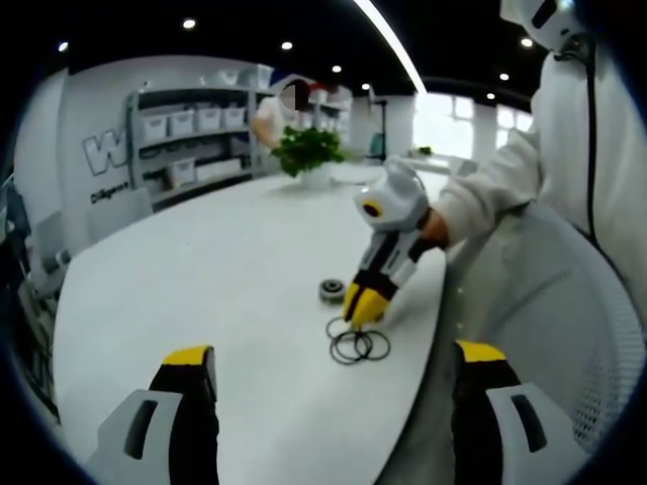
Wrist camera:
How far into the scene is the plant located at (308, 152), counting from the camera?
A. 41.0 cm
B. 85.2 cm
B

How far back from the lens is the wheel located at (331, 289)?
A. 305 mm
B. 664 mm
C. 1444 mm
A

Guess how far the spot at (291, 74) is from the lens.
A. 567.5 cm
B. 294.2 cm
B

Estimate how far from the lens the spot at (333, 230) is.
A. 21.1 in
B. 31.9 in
A

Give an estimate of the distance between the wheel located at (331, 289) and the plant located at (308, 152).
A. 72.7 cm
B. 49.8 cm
A

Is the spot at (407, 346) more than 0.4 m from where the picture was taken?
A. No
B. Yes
A

